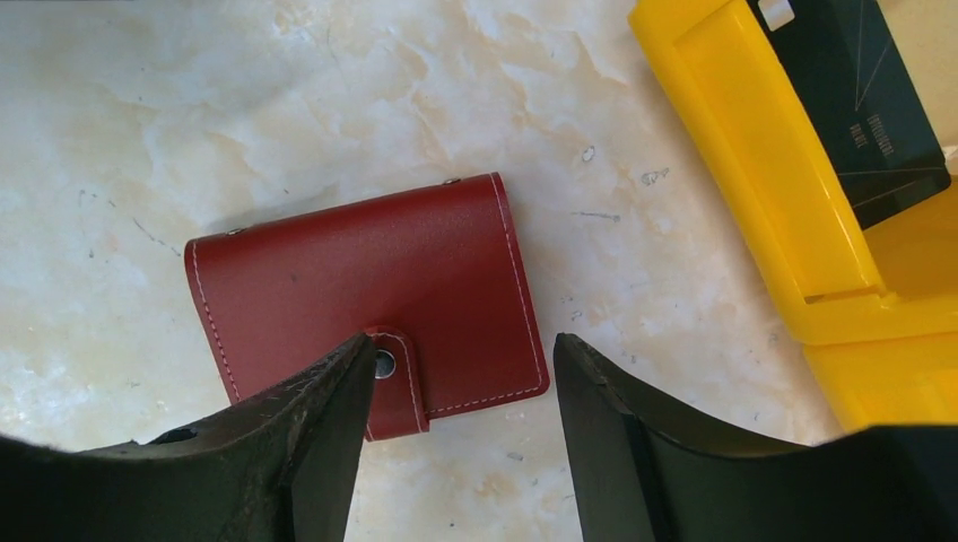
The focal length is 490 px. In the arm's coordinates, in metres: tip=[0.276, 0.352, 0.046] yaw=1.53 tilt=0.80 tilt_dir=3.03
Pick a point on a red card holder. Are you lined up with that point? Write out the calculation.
Red card holder: pixel (393, 265)
Where the gripper would land if lowered straight down: (464, 335)
Gap right in the picture ≈ -0.023 m
Gap up in the picture ≈ 0.023 m
Picture right, in the arm's axes = (cos(yaw), sin(yaw)) = (cos(1.53), sin(1.53)) = (0.041, 0.999)
Picture up, in the arm's axes = (-sin(yaw), cos(yaw)) = (-0.999, 0.041)
Move = gap right * picture right + gap up * picture up = -0.023 * (0.041, 0.999) + 0.023 * (-0.999, 0.041) = (-0.024, -0.022) m
Target = tip + move = (0.276, 0.352) + (-0.024, -0.022) = (0.252, 0.330) m
Distance to move = sqrt((-0.024)^2 + (-0.022)^2) = 0.033 m
Lined up (within 0.02 m)? 0.033 >= 0.02, so no
